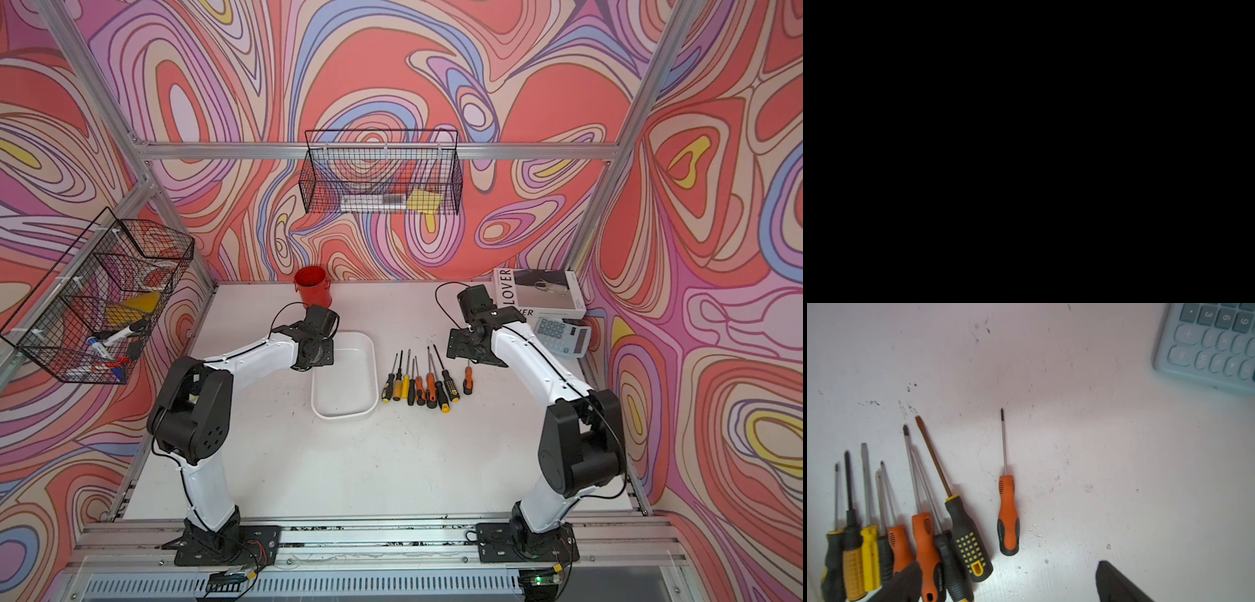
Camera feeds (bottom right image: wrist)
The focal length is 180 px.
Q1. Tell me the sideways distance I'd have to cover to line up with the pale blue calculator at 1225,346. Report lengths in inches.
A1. 8.6 to the right

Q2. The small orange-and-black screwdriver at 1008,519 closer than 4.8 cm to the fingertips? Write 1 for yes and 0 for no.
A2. 0

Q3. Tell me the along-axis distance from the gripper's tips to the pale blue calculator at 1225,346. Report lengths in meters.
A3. 0.161

